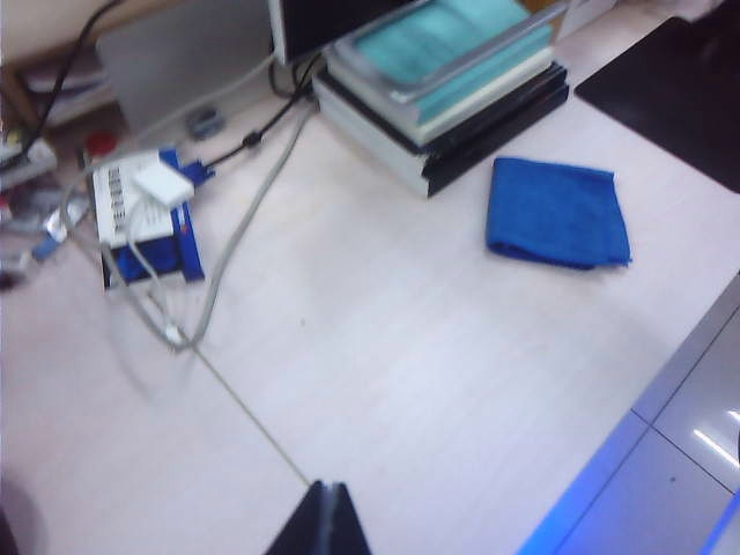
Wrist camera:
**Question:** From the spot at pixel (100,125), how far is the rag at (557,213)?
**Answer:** roughly 58.6 cm

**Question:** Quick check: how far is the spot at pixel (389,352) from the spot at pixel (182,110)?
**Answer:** roughly 40.0 cm

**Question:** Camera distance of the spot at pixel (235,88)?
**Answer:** roughly 67.5 cm

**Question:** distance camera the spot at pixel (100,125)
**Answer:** roughly 67.3 cm

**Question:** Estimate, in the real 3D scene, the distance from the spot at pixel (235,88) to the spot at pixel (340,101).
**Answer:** roughly 13.5 cm

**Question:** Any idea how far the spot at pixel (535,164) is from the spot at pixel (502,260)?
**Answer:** roughly 15.5 cm

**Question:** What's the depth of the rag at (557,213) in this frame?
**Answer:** roughly 64.1 cm

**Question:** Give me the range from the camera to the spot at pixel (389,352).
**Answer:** roughly 54.3 cm

